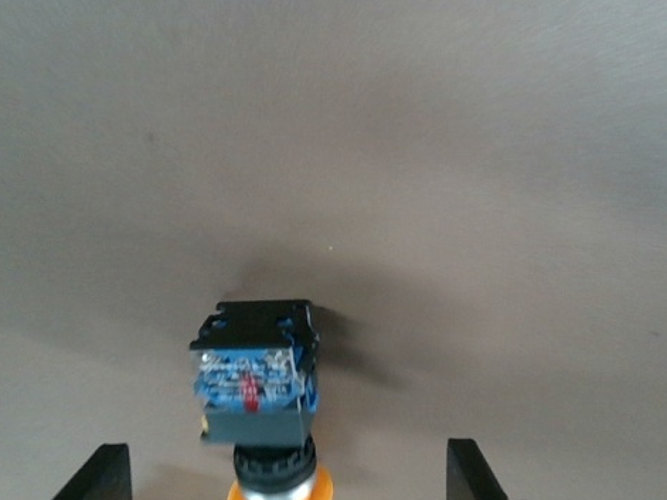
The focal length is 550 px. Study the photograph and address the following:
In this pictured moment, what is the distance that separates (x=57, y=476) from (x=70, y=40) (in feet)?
0.630

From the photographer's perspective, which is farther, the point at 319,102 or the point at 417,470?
the point at 417,470

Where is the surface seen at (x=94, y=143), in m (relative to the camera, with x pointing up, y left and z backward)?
(0.034, 0.076, -0.172)

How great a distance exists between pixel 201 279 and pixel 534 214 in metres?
0.111

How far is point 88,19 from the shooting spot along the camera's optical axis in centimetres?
15.6

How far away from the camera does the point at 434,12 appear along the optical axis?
0.473 feet

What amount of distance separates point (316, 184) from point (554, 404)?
11.4 centimetres

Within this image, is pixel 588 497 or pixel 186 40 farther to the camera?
pixel 588 497

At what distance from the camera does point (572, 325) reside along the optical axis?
0.179 metres

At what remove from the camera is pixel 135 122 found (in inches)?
6.60

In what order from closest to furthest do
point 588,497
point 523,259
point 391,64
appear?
point 391,64 → point 523,259 → point 588,497

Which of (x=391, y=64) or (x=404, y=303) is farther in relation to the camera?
(x=404, y=303)

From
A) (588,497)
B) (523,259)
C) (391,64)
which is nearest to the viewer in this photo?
(391,64)

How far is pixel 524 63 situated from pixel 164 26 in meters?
0.100

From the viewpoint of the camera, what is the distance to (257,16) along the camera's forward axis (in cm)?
15.0

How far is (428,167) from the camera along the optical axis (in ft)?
0.533

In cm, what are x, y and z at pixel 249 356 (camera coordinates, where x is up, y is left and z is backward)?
(-3.3, 2.6, -16.8)

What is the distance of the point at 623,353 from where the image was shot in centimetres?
18.1

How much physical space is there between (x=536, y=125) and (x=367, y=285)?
0.234ft

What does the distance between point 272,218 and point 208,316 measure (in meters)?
0.048

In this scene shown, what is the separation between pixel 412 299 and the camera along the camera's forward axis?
0.600ft

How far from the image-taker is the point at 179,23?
0.503 feet

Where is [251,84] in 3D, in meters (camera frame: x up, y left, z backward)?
(0.048, 0.024, -0.158)
